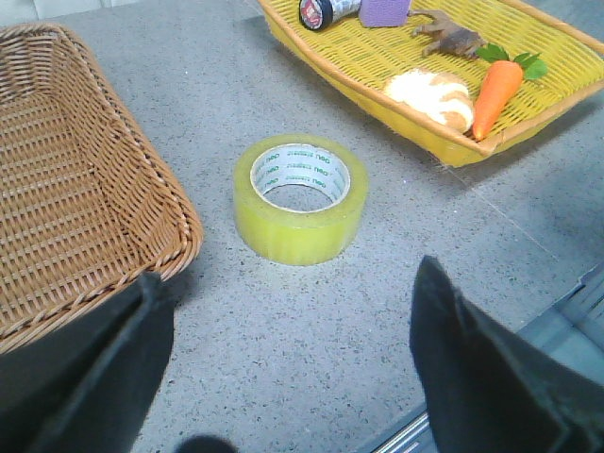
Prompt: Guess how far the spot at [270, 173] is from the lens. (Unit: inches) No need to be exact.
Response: 16 inches

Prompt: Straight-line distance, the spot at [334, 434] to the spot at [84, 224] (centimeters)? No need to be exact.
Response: 24 centimeters

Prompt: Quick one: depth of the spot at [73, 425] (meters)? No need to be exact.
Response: 0.07 meters

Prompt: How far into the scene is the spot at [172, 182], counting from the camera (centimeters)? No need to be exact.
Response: 33 centimeters

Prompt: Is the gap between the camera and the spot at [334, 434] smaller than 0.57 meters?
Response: yes

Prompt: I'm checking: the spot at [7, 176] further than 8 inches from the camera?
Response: yes

